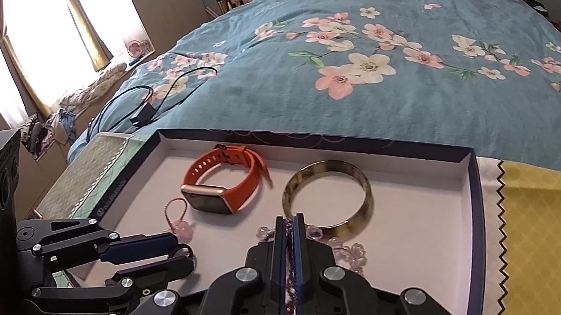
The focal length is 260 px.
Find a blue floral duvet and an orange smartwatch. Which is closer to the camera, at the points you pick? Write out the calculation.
Blue floral duvet: pixel (406, 45), depth ≈ 47.6 cm
Orange smartwatch: pixel (220, 200), depth ≈ 18.2 cm
Depths: 18.2 < 47.6
Answer: orange smartwatch
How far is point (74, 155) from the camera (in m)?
0.731
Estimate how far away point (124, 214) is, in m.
0.228
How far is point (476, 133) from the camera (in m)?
0.271
